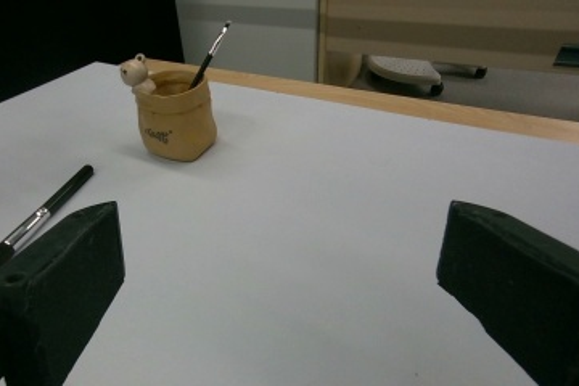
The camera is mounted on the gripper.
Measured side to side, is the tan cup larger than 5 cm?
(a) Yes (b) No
a
